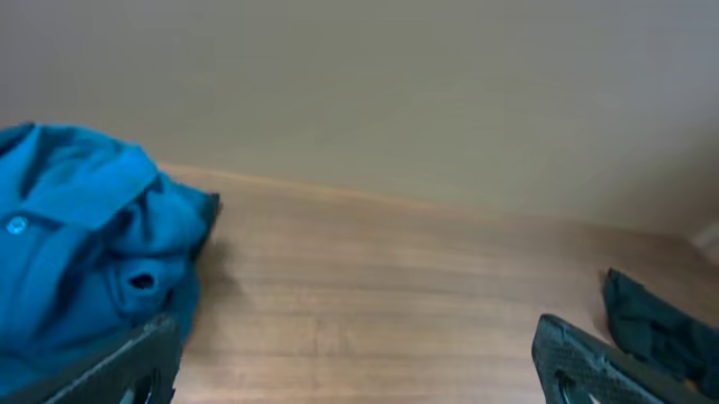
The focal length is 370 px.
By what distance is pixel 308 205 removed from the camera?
607 mm

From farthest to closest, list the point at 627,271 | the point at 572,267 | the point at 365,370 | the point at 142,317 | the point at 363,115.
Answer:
1. the point at 627,271
2. the point at 572,267
3. the point at 363,115
4. the point at 365,370
5. the point at 142,317

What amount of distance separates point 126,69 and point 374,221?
1.405 ft

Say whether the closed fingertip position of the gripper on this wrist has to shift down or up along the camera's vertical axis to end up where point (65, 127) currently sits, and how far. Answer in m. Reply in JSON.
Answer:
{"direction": "up", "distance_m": 0.117}

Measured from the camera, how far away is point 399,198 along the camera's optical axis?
27.47 inches

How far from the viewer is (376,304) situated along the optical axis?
48.4cm

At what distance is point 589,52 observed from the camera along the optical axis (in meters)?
0.55

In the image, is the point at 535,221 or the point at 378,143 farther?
the point at 535,221

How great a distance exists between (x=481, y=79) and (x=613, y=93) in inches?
9.51

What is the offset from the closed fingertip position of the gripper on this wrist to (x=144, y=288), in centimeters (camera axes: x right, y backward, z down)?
(-18.3, -21.4, 4.0)

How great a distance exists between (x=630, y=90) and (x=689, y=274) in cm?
45.2

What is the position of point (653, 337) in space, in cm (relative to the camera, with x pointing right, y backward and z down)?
(43.2, -53.2, 19.8)

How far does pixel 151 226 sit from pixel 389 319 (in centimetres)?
29.7

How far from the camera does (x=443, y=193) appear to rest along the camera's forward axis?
712mm

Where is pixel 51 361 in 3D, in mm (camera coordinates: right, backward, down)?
(-239, -279, 123)

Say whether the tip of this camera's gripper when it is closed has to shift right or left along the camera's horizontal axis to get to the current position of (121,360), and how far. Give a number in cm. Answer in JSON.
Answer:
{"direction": "left", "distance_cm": 4.7}

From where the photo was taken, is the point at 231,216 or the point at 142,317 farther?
the point at 231,216

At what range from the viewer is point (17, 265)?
0.25 m

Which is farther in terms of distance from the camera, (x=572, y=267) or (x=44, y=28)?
(x=572, y=267)

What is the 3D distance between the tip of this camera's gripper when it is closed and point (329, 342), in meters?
0.35

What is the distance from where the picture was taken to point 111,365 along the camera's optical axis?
0.07 m

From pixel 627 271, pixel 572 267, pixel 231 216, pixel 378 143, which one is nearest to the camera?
pixel 231 216

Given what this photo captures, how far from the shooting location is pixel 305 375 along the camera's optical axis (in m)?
0.38

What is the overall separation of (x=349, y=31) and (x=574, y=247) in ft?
1.96

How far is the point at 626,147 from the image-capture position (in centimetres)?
68.5

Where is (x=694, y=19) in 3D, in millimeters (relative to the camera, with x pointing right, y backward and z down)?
(494, -534, -271)

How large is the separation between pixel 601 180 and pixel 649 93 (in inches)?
7.30
